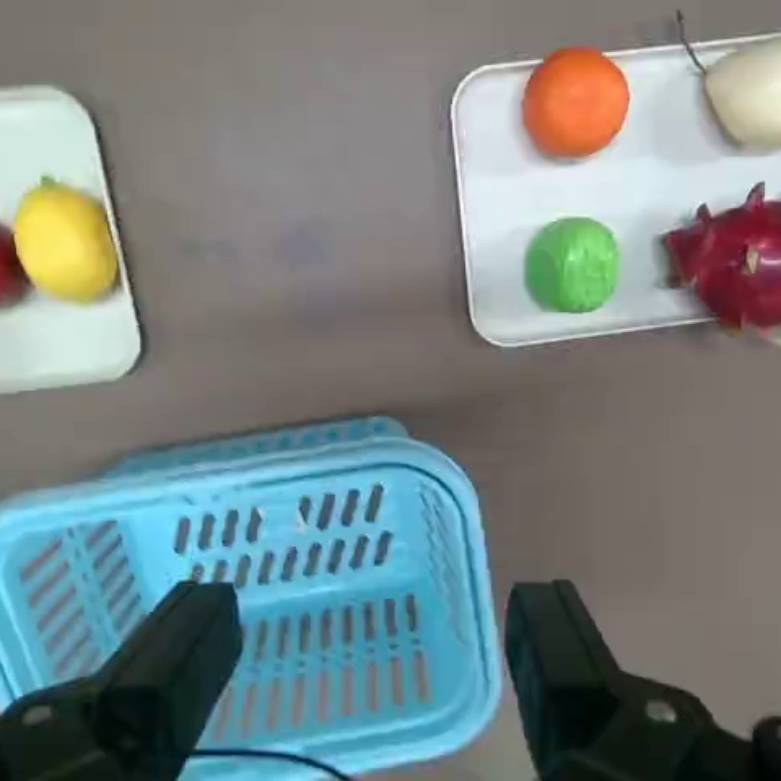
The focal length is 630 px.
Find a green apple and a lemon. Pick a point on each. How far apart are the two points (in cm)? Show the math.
Green apple: at (571, 266), depth ≈ 46.0 cm
Lemon: at (65, 243), depth ≈ 43.7 cm
Offset across the image ≈ 35.9 cm
Depth offset = 46.0 - 43.7 = 2.3 cm
Distance = √(offset across the image² + depth offset²) = √(35.9² + 2.3²) = 36.0 cm
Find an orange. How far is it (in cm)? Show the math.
Location: (576, 101)
Opposite edges: (521, 103), (628, 103)
Size in pixels = 628 - 521 = 107 px
Actual size ≈ 7.4 cm
Depth = focal length · actual size / size in pixels = 630 · 7.4 / 107 = 43.6 cm
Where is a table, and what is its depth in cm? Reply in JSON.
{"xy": [301, 349], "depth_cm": 52.8}
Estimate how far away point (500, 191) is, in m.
0.50
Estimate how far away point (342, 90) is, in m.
0.48
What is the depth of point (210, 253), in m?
0.50
